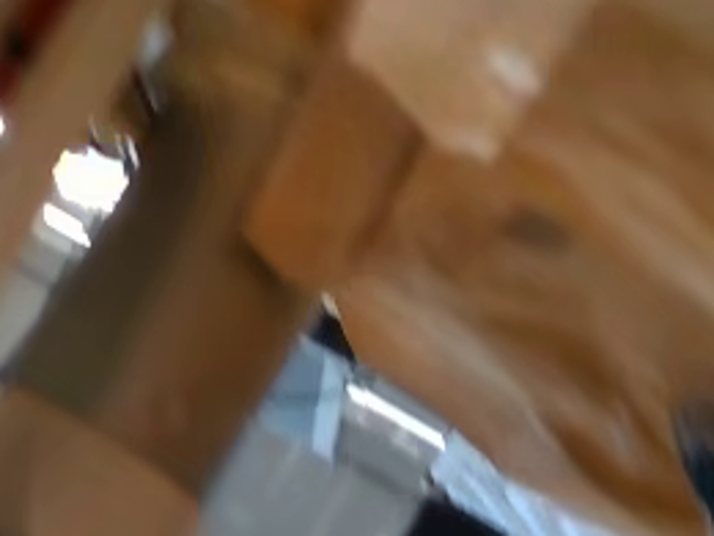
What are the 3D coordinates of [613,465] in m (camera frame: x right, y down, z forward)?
(0.088, 0.068, 0.585)

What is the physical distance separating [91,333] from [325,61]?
0.200m

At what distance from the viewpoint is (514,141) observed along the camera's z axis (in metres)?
0.443

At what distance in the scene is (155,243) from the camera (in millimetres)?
652

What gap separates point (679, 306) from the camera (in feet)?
1.569

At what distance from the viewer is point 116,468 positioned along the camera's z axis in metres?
0.613

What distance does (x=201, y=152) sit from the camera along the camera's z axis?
686 millimetres

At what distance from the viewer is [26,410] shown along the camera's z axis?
613 mm

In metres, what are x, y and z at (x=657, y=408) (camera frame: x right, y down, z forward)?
(0.095, 0.045, 0.543)

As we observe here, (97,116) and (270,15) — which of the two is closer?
(97,116)

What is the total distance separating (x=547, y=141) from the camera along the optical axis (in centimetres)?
43.6

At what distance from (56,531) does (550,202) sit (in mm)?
241

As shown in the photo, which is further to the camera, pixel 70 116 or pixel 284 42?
pixel 284 42

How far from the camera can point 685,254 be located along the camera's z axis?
1.482 ft

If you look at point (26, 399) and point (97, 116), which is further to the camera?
point (26, 399)

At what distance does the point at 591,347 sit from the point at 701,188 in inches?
4.68

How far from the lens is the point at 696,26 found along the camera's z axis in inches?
14.15

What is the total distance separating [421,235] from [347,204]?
0.030 meters

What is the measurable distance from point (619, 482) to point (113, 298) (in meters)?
0.200

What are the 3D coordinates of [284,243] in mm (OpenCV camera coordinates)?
(-26, -9, 590)

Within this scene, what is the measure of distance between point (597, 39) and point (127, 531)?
0.306 meters
